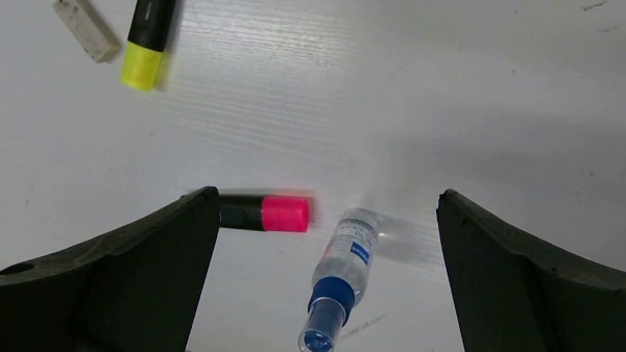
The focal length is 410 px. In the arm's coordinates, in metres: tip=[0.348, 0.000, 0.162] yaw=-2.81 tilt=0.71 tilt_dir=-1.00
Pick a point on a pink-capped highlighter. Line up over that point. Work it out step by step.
Pink-capped highlighter: pixel (266, 211)
Spot straight below the gripper: (376, 134)
Offset right in the picture ≈ -0.078 m
Offset up in the picture ≈ -0.058 m
Picture right, in the arm's axes = (cos(yaw), sin(yaw)) = (cos(-2.81), sin(-2.81)) = (-0.946, -0.326)
Picture up, in the arm's axes = (-sin(yaw), cos(yaw)) = (0.326, -0.946)
Move = offset right × picture right + offset up × picture up = -0.078 × (-0.946, -0.326) + (-0.058) × (0.326, -0.946) = (0.055, 0.080) m
Target = tip + move = (0.348, 0.000) + (0.055, 0.080) = (0.403, 0.080) m
Length of the move = √(0.055² + 0.080²) = 0.097 m
Lined up before the move (within 0.02 m)? 0.097 ≥ 0.02, so no
